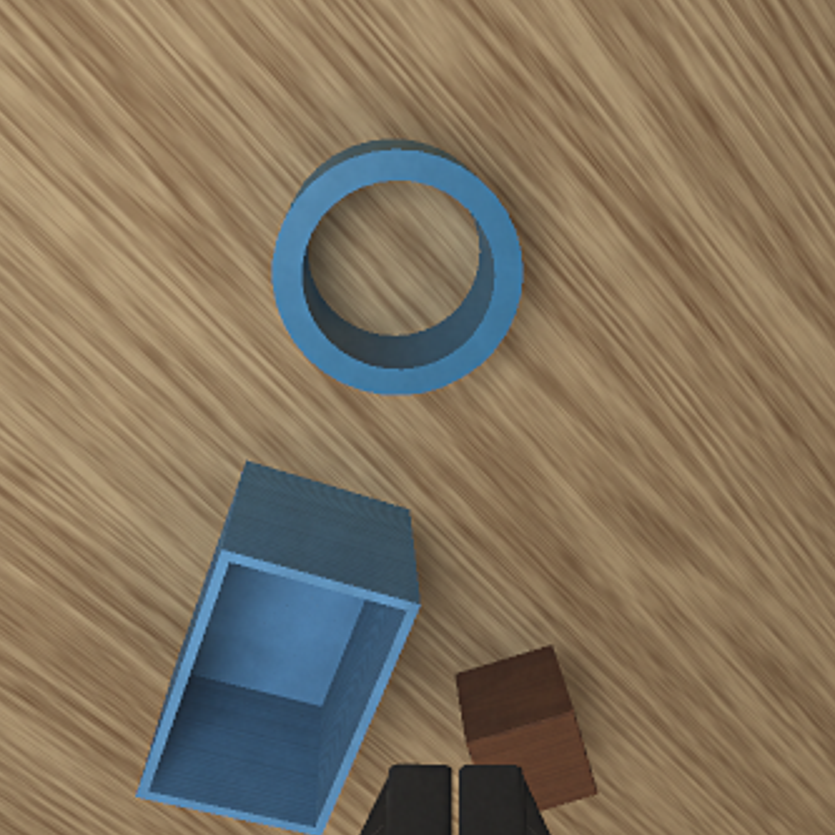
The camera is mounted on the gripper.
left or right from the jaws to the cube at x=527, y=725 = right
the bin at x=284, y=653 offset from gripper (L/R) = 0.089 m to the left
the roll of tape at x=417, y=349 left or right of hand = left
the spot at x=655, y=655 side relative to gripper (left/right) = right
